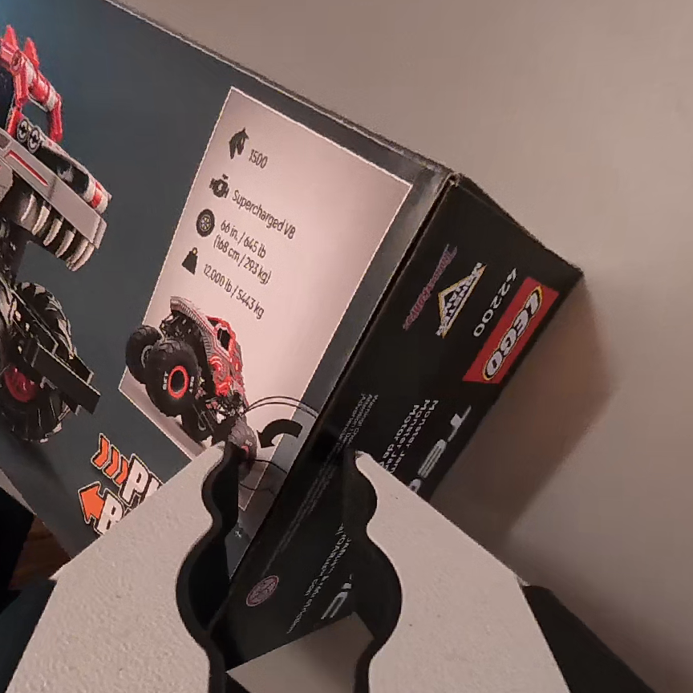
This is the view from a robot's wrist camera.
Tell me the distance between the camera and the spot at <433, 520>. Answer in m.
Its depth is about 0.105 m.
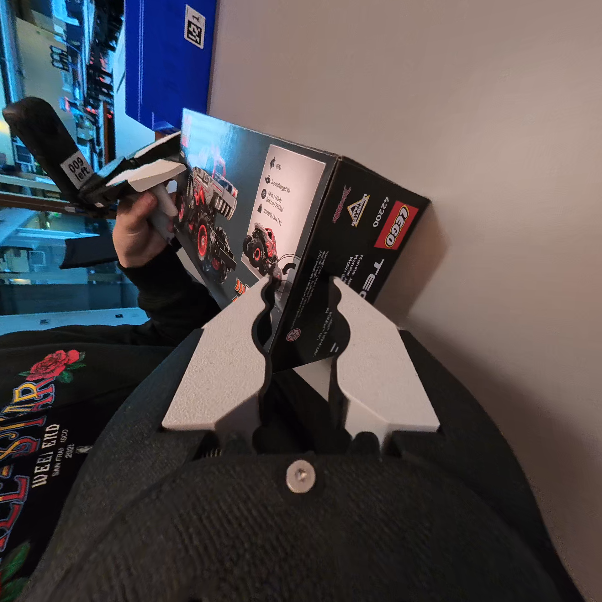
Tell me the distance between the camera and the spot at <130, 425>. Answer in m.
Its depth is about 0.062 m.
